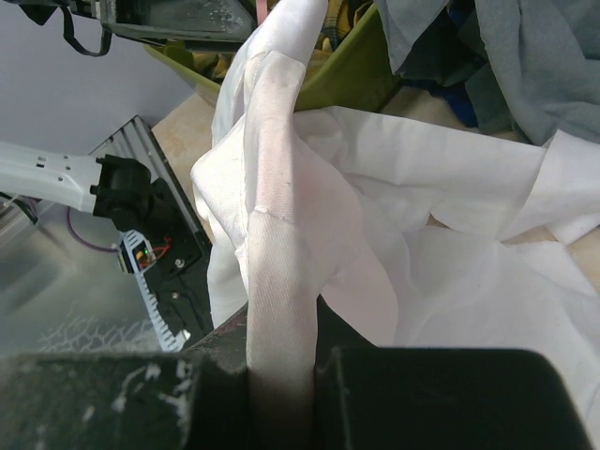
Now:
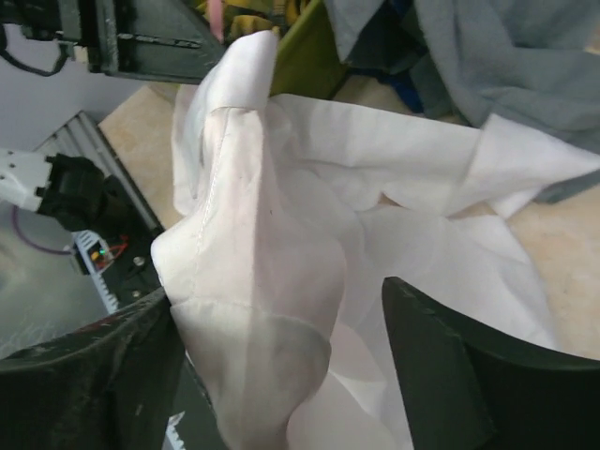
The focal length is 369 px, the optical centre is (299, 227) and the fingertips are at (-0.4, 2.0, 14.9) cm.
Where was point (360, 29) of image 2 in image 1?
[414, 40]
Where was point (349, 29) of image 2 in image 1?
[402, 40]
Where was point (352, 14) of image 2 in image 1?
[407, 24]
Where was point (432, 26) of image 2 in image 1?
[494, 37]
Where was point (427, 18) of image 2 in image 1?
[489, 28]
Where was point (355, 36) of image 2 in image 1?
[409, 46]
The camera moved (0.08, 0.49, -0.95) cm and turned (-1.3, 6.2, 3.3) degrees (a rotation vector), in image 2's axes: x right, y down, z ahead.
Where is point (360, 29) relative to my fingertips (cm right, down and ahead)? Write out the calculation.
Match in image 1: (414, 40)
Lens distortion: small
With the camera's turn undone = (414, 40) rotated by (1.3, -6.2, -3.3) degrees = (362, 29)
Parallax in x = 362 - 360 = 2 px, too small to triangulate
Depth ≈ 32.2 cm
Right of the camera ≈ 5.4 cm
Down from the camera ≈ -17.5 cm
From the fingertips = (right, down, depth) - fingertips = (5.4, -17.5, 32.2) - (-0.4, 2.0, 14.9) = (5.8, -19.5, 17.3) cm
Would the fingertips close on that exact spot? no
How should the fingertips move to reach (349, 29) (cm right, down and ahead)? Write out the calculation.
Match in image 1: (402, 40)
Lens distortion: small
With the camera's turn undone = (402, 40) rotated by (1.3, -6.2, -3.3) degrees = (350, 29)
Parallax in x = 350 - 349 = 1 px, too small to triangulate
Depth ≈ 32.6 cm
Right of the camera ≈ 4.4 cm
Down from the camera ≈ -17.7 cm
From the fingertips = (right, down, depth) - fingertips = (4.4, -17.7, 32.6) - (-0.4, 2.0, 14.9) = (4.8, -19.7, 17.7) cm
Would the fingertips close on that exact spot? no
